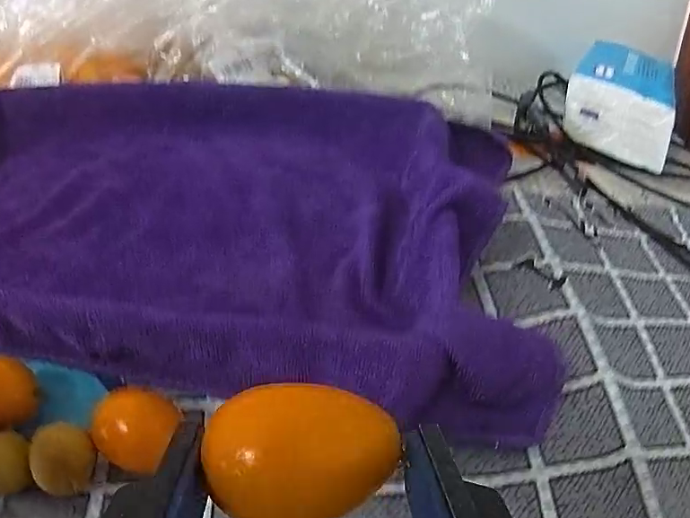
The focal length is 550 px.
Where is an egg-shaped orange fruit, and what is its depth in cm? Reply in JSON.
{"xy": [302, 456], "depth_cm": 9.9}
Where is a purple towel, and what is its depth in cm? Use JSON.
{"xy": [197, 243], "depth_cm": 28.1}
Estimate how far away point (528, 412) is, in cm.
20.3
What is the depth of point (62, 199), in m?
0.307
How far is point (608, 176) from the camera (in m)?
0.360
